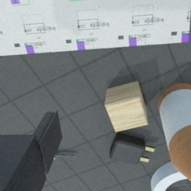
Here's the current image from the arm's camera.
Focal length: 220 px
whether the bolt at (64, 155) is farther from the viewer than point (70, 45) Yes
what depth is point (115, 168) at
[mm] About 358 millimetres
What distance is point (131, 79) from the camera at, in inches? About 11 inches
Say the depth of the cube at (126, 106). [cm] About 25 centimetres
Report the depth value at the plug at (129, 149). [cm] About 30 centimetres
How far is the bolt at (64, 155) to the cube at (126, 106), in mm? About 146 millimetres
